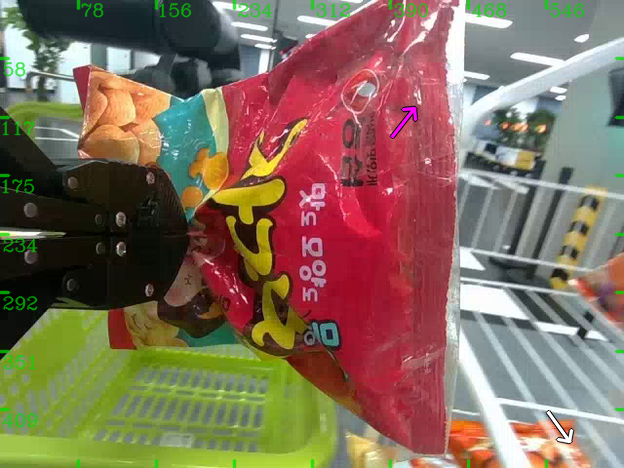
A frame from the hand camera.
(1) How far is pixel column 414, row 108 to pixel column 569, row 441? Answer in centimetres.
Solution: Around 43.0 cm
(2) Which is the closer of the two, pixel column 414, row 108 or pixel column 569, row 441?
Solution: Pixel column 414, row 108
